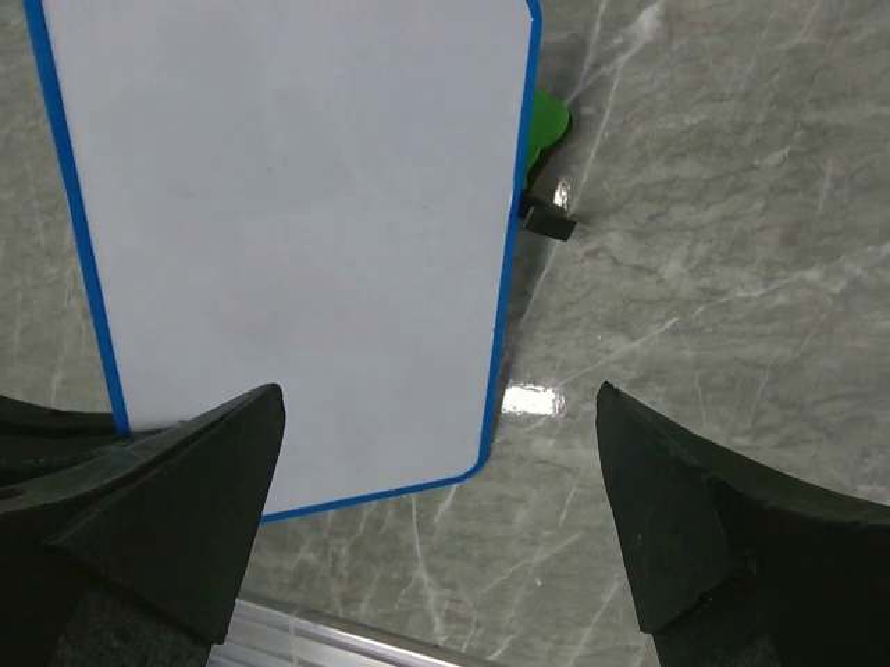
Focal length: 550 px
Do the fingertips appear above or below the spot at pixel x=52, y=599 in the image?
above

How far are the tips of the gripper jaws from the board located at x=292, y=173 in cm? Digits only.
14.8

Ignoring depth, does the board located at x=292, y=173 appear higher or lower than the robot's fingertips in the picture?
higher

